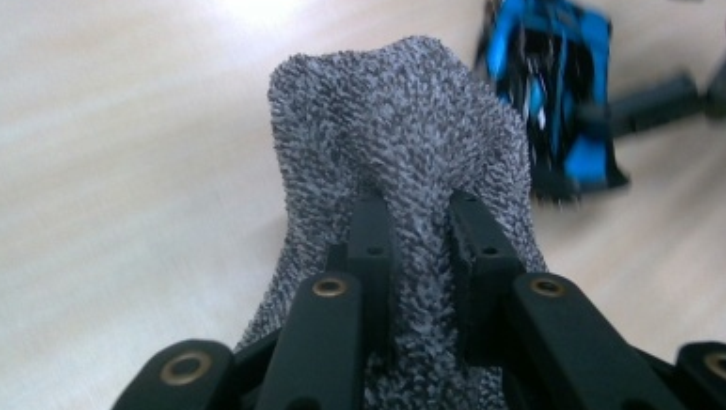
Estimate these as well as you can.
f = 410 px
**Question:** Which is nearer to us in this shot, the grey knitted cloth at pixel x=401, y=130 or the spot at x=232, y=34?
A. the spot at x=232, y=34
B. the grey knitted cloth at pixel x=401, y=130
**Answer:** B. the grey knitted cloth at pixel x=401, y=130

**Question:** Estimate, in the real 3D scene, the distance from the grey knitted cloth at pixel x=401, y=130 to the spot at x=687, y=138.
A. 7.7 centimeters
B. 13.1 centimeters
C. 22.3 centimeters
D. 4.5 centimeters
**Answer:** C. 22.3 centimeters

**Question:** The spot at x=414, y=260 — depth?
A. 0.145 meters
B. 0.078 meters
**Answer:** B. 0.078 meters

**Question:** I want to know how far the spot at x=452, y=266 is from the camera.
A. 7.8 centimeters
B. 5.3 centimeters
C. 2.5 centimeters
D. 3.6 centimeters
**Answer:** A. 7.8 centimeters

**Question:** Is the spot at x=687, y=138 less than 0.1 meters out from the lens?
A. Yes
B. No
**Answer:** B. No

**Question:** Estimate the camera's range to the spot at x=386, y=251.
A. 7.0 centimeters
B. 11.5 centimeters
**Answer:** A. 7.0 centimeters

